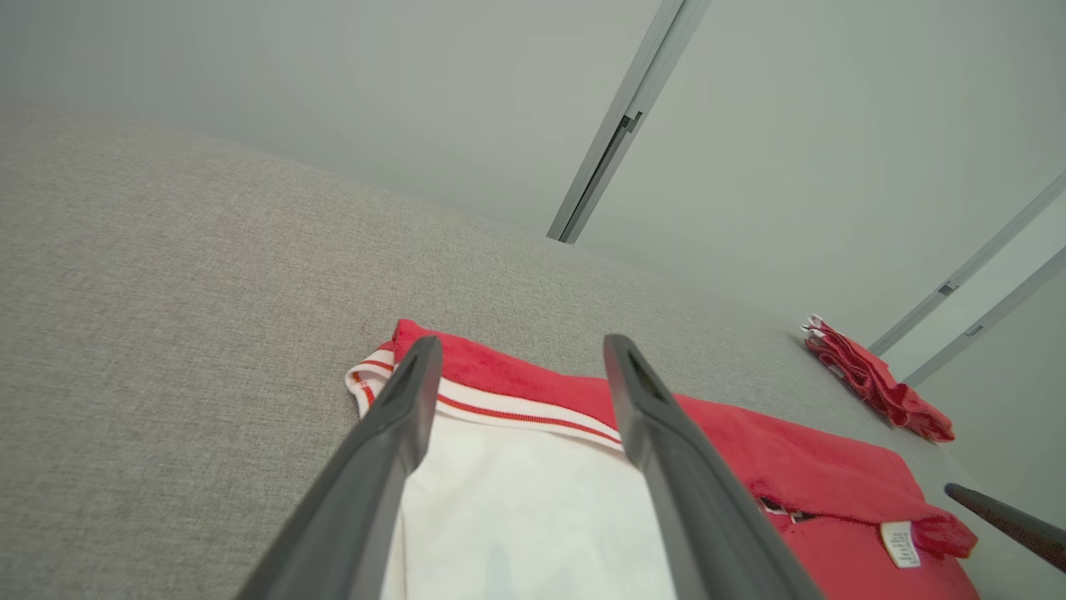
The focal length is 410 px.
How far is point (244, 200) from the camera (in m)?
0.29
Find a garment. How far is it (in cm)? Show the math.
Pixel: (889, 397)
Endpoints: (808, 323), (943, 441)
Size in pixels = sqrt((943 - 808)**2 + (441 - 323)**2) = 179 px
True size ~ 21.2 cm
Distance = focal length * true size / size in pixels = 410 * 21.2 / 179 = 48.6 cm
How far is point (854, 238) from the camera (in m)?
0.91
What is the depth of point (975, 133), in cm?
77.2
